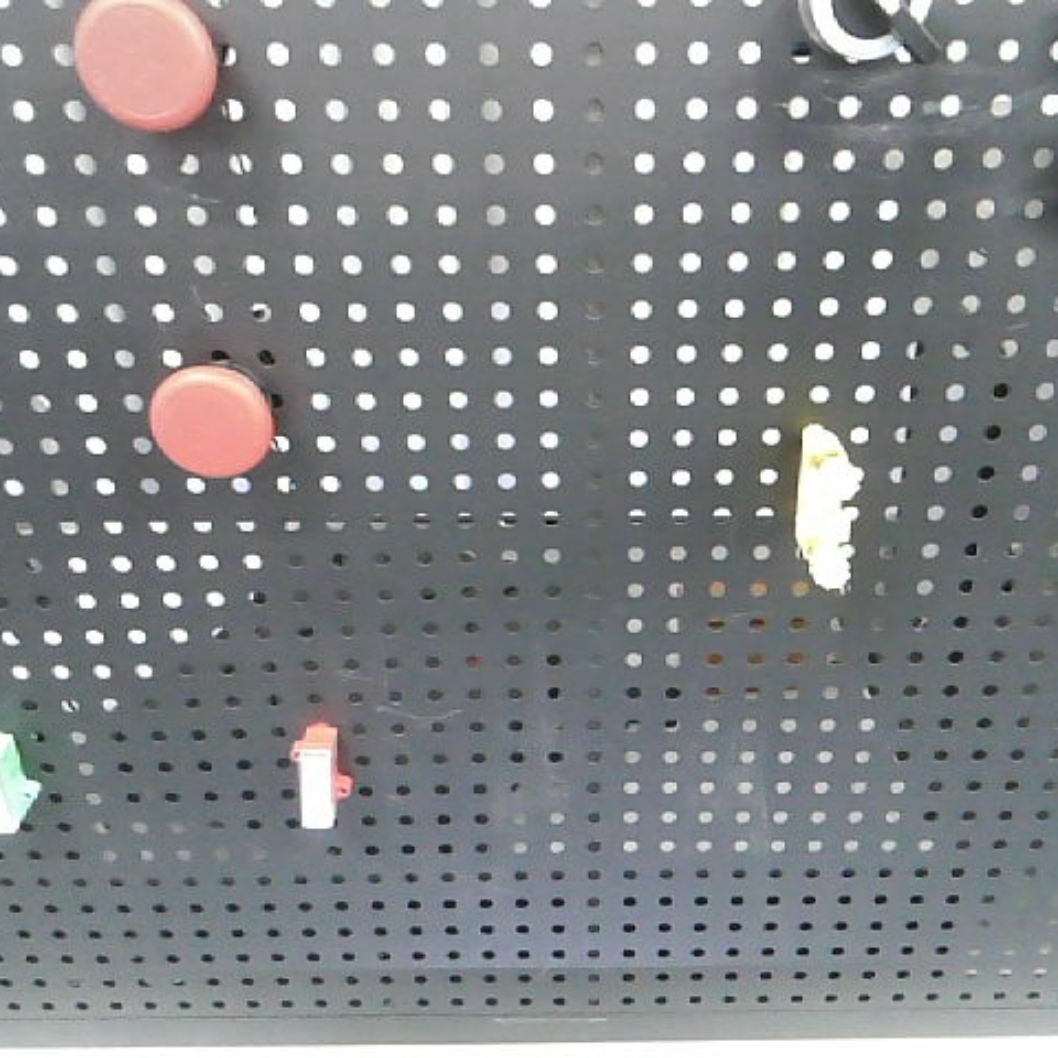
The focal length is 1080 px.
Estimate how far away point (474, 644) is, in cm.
42.2
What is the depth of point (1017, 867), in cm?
47.5
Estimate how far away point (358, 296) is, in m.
0.358
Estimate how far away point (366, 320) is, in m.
0.362
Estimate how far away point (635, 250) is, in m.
0.354
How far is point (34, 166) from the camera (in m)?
0.339
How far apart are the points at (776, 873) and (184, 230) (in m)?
0.349
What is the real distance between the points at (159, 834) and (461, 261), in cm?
27.9
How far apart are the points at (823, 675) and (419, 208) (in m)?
0.233
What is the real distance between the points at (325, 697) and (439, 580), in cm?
7.1
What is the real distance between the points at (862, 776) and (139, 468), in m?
0.308
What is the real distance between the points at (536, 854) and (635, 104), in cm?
30.5
